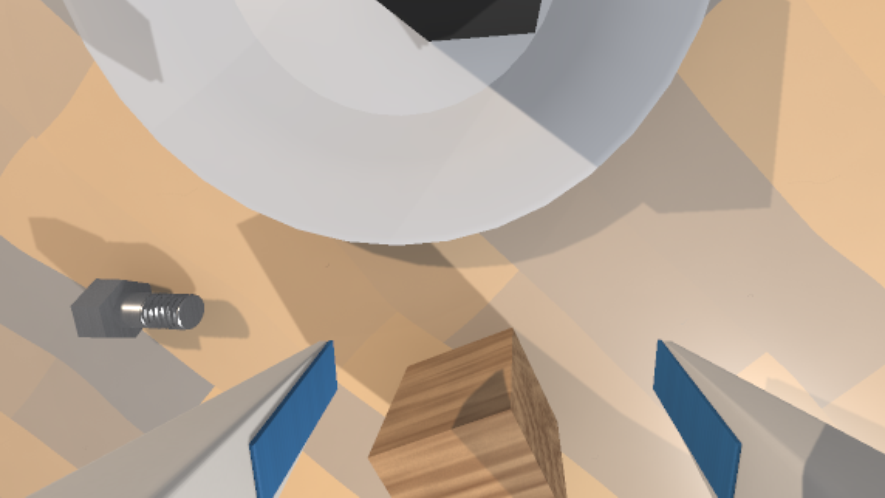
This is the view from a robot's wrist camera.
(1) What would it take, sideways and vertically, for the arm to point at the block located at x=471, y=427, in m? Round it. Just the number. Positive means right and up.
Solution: -0.01, -0.04
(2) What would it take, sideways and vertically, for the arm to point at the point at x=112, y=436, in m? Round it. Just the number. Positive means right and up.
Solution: -0.20, -0.10
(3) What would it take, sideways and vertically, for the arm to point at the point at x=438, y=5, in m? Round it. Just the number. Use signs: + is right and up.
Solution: -0.01, +0.10
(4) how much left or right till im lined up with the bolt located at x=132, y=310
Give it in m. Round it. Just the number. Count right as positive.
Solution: -0.16
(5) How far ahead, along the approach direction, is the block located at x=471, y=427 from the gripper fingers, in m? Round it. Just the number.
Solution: 0.02
